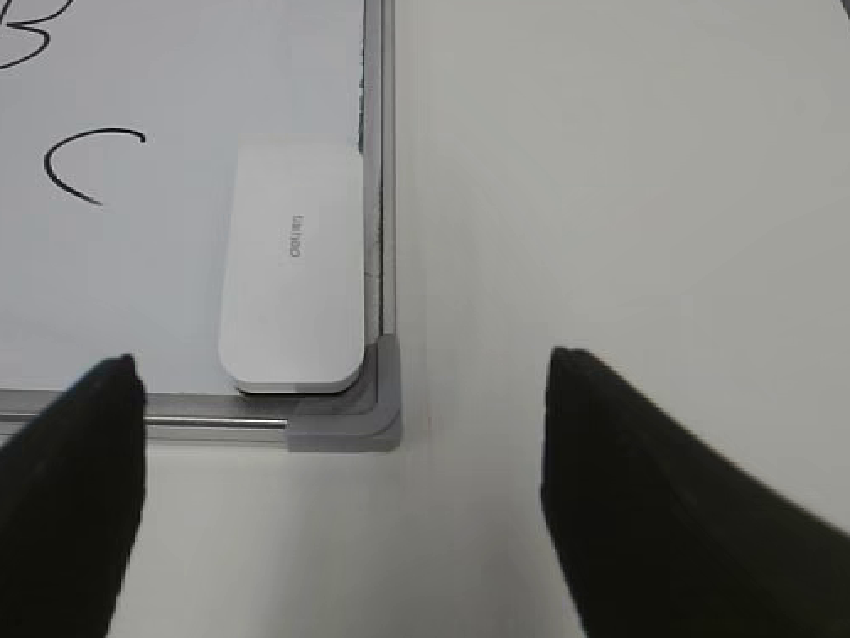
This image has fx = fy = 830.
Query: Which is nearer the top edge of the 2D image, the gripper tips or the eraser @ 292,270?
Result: the eraser @ 292,270
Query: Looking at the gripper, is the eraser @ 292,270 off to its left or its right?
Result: left
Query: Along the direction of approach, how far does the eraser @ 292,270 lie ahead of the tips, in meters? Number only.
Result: 0.231
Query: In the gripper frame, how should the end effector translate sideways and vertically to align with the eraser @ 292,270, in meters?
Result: left 0.018 / down 0.093
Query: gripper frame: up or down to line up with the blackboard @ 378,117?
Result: down
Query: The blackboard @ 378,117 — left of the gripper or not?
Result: no
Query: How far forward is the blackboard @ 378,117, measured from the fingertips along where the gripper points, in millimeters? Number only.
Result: 342
